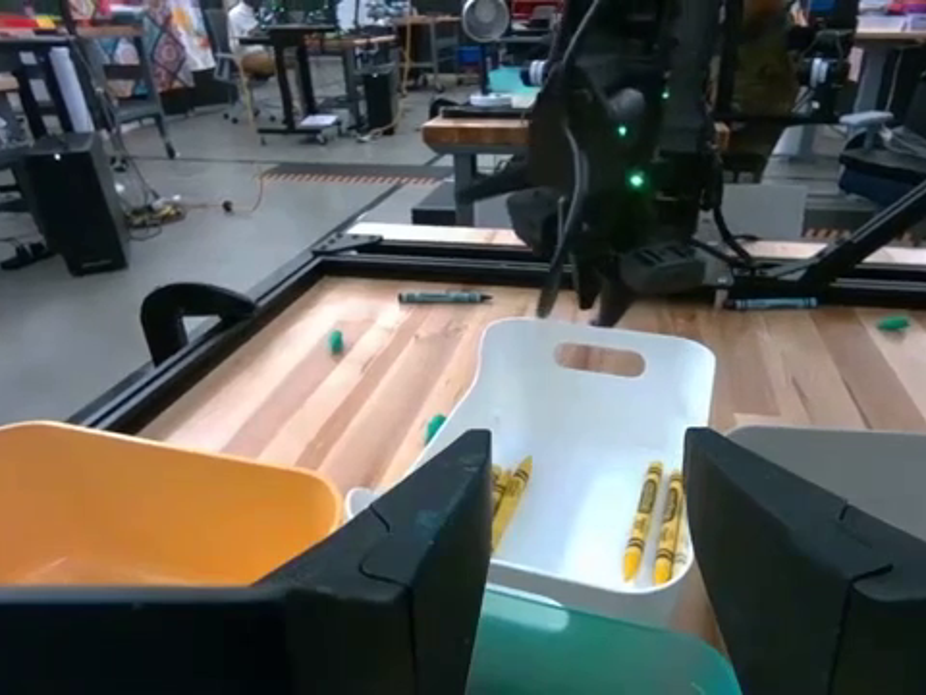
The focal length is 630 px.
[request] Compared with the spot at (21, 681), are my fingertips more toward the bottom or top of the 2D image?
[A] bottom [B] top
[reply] B
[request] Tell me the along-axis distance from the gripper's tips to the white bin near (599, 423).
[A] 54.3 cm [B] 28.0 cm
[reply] B
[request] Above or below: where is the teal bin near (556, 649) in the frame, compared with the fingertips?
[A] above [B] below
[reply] B
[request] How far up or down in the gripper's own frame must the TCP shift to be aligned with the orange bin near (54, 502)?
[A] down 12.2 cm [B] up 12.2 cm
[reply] A
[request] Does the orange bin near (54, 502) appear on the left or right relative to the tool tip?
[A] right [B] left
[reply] B
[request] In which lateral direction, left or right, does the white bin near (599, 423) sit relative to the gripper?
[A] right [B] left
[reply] A
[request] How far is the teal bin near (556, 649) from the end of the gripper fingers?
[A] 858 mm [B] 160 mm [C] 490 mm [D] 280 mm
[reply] B
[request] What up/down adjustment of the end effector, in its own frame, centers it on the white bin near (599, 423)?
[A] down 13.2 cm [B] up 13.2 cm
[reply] A
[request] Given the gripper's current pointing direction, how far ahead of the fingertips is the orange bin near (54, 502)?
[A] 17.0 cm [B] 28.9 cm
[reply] A
